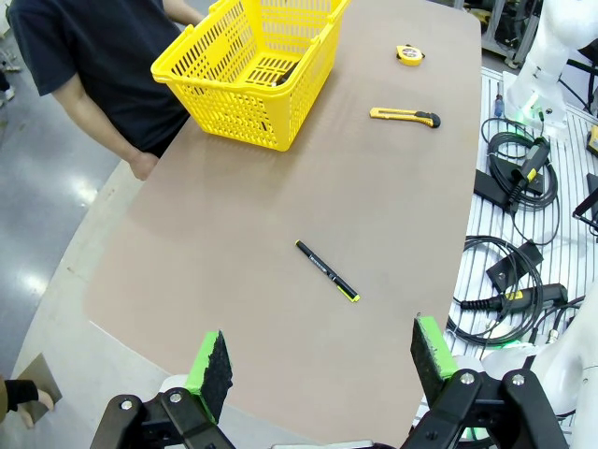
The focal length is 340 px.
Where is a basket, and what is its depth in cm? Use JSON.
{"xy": [225, 65], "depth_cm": 65.3}
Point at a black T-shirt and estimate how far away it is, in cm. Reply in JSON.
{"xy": [106, 41], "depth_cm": 56.7}
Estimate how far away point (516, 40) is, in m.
1.83
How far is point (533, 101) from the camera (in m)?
0.74
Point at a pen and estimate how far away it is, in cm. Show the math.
Location: (319, 262)
Endpoints: (298, 240), (358, 301)
Span in the image = √((358 - 298)² + (301 - 240)²) = 86 px
Actual span ≈ 13.4 cm
Depth = focal length × actual span / span in the image = 340 × 13.4 / 86 = 53.0 cm
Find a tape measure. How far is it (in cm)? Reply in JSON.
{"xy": [409, 55], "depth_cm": 70.1}
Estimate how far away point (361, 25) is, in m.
0.80
